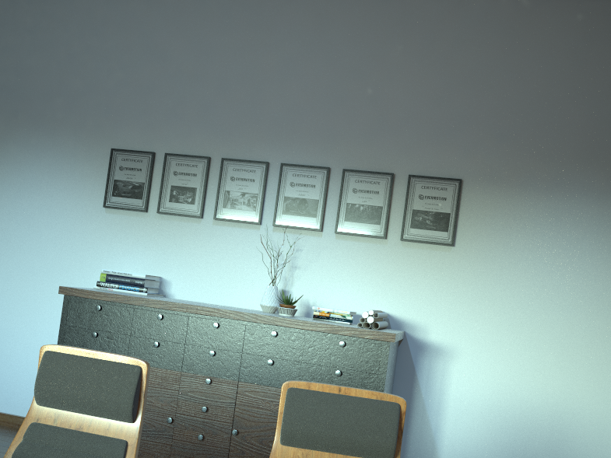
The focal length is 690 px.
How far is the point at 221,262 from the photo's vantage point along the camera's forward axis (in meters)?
5.33

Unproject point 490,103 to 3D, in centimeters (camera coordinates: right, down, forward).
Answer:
(133, -89, 505)

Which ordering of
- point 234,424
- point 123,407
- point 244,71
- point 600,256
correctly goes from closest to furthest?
1. point 123,407
2. point 234,424
3. point 600,256
4. point 244,71

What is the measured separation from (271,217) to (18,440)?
10.7 feet

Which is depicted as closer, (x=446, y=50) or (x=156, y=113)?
(x=446, y=50)

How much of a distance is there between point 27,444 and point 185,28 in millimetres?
4159

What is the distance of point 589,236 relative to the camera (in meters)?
4.79

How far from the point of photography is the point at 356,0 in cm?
535

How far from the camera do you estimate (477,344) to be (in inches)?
191

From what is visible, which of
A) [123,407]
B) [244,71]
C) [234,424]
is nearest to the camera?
[123,407]

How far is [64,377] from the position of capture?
2.20 m

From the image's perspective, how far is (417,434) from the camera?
15.9 ft

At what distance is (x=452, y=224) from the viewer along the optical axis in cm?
497

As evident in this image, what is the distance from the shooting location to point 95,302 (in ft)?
15.5

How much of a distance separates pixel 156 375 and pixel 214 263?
43.4 inches

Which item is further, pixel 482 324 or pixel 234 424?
pixel 482 324

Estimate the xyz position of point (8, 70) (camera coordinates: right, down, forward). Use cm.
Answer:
(-253, -135, 594)

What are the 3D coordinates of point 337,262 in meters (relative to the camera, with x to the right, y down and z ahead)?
(0.24, 0.25, 5.14)

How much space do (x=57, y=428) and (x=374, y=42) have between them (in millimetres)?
3941

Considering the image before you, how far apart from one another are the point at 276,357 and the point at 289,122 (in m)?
1.90

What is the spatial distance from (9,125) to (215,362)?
295 centimetres

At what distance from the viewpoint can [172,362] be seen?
4543mm

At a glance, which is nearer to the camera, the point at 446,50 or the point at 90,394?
the point at 90,394
